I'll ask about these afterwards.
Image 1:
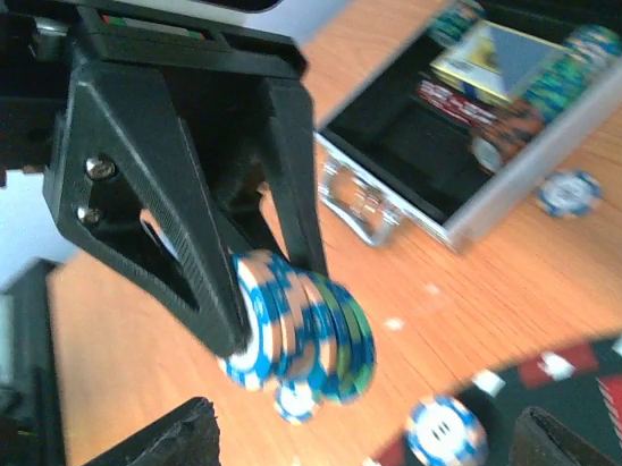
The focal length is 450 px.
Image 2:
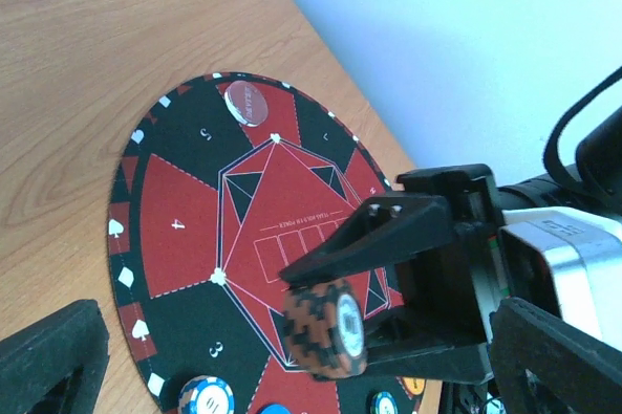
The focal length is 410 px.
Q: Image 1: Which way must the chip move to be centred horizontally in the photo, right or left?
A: left
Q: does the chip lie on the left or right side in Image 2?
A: left
